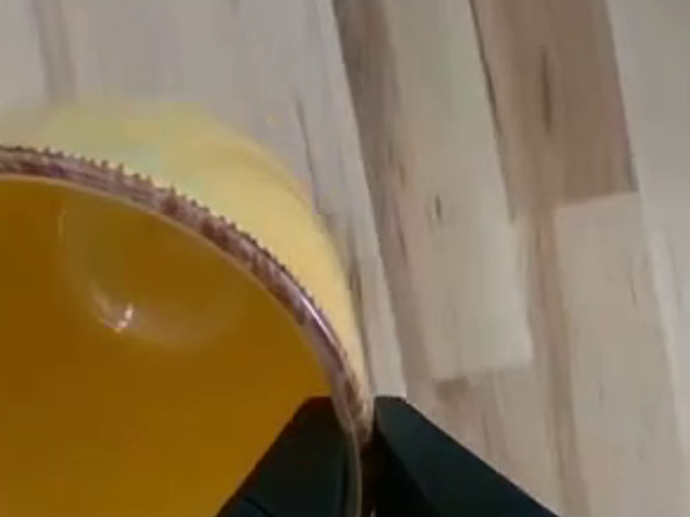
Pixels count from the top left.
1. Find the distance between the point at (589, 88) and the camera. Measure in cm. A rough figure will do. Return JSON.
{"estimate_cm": 26}
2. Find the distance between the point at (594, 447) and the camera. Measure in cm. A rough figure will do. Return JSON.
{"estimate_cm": 26}
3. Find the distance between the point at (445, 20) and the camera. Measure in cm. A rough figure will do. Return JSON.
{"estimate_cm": 26}
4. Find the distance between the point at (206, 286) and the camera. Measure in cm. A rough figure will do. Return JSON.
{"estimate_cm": 14}
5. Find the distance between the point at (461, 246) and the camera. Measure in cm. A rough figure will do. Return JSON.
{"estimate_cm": 26}
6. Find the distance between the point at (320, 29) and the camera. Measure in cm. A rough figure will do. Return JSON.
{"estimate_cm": 26}
